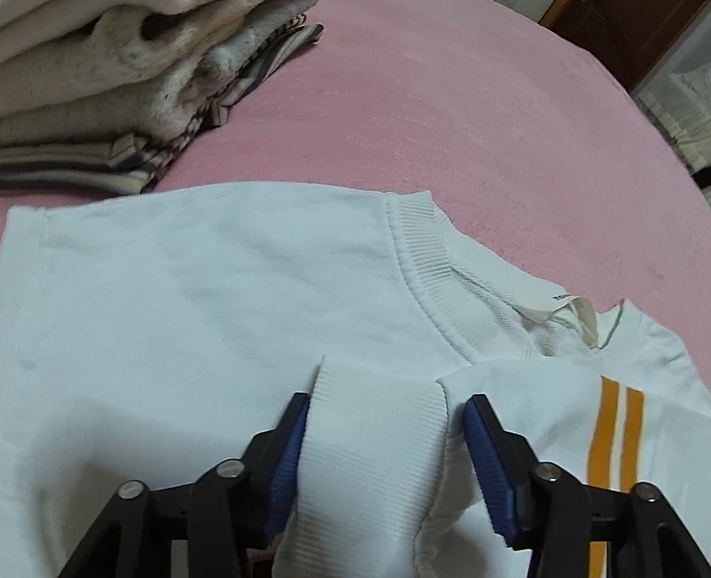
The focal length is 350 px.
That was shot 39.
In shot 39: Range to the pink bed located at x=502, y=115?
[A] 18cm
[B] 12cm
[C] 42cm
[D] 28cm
D
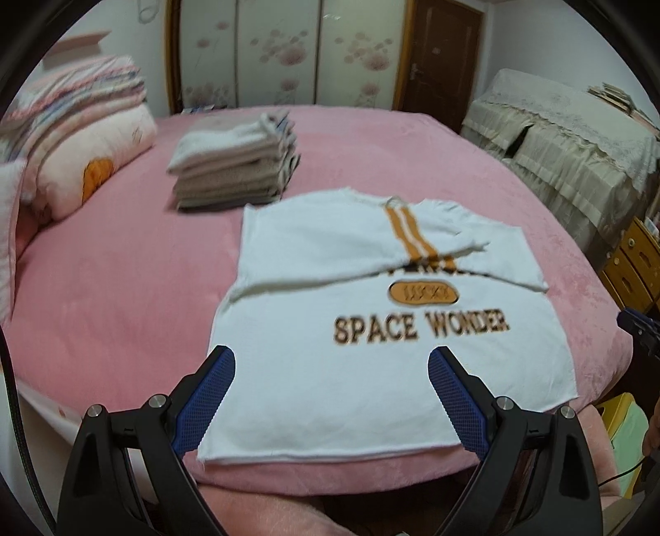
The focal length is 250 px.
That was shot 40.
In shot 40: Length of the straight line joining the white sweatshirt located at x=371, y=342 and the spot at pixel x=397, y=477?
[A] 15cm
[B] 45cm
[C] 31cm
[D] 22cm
A
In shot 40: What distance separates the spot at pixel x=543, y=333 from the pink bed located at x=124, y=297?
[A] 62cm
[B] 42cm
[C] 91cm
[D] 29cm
A
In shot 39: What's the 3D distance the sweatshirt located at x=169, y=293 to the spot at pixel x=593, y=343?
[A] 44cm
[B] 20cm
B
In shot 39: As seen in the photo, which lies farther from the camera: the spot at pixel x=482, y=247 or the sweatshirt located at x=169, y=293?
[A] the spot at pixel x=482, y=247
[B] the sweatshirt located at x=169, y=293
A
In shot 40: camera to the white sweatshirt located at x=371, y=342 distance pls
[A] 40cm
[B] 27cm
B
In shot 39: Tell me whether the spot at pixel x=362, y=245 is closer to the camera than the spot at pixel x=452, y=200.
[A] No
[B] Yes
B
